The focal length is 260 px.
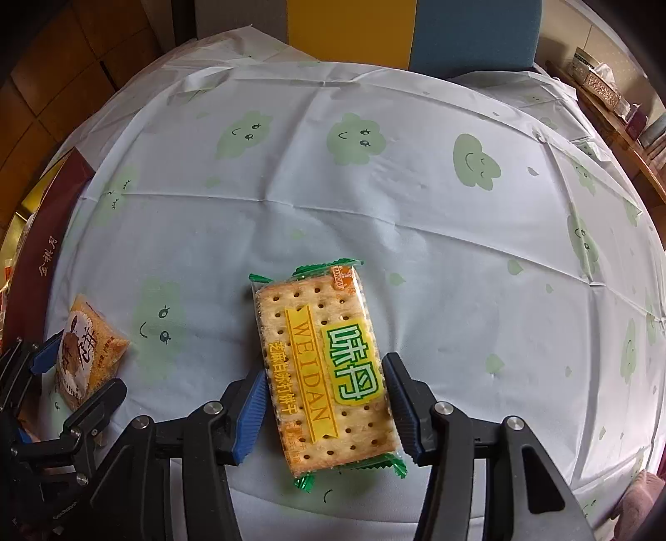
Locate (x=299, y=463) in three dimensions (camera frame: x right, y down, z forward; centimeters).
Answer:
(-1.1, 7.1, 8.7)

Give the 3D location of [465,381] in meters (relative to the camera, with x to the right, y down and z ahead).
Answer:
(0.072, 0.047, 0.113)

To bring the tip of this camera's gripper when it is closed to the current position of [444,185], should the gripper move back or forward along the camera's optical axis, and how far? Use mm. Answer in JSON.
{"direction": "forward", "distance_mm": 25}

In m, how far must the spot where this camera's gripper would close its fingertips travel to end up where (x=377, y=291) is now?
0.04

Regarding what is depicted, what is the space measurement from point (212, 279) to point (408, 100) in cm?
23.3

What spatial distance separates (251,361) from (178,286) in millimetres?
66

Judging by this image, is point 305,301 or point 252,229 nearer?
point 305,301

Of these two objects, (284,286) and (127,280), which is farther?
(127,280)

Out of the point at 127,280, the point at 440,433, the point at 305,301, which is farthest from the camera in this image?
the point at 127,280

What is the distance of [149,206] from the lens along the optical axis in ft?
0.52

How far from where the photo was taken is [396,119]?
177mm

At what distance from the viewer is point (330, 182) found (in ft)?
0.51

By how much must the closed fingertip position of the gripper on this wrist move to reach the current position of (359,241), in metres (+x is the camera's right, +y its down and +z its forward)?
(0.017, -0.064, 0.013)

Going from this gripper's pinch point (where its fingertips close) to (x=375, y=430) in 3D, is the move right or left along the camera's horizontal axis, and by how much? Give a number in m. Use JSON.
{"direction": "right", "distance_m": 0.019}

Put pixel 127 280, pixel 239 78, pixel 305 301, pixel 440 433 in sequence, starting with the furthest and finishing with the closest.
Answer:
pixel 239 78 > pixel 127 280 > pixel 305 301 > pixel 440 433

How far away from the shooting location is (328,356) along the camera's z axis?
0.338ft

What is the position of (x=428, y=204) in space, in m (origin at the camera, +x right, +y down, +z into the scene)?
(0.065, -0.056, 0.149)

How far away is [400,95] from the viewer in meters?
0.19

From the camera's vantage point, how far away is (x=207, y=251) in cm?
14.3

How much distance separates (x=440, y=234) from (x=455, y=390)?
0.09 m

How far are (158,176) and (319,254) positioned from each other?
16.2 centimetres

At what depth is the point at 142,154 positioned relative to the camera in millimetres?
180

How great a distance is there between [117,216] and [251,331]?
0.544 feet

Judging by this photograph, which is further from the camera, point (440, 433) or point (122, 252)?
point (122, 252)

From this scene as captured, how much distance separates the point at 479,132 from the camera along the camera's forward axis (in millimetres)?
173

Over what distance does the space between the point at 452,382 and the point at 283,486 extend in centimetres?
10.1

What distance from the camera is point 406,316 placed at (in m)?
0.13
